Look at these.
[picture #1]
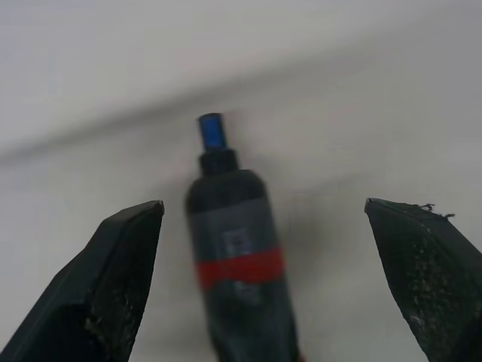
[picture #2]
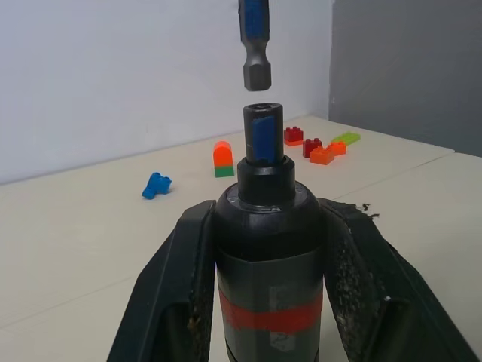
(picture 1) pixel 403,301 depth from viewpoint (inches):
3.2
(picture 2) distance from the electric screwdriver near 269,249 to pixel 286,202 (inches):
0.5
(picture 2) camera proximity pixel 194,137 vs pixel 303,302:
pixel 303,302
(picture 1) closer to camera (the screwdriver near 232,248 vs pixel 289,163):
screwdriver near 232,248
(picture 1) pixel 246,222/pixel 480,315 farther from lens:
pixel 246,222
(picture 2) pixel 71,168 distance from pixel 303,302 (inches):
24.8
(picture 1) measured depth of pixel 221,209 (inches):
4.7
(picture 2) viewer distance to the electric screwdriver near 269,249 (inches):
3.0
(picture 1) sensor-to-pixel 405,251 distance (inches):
3.0
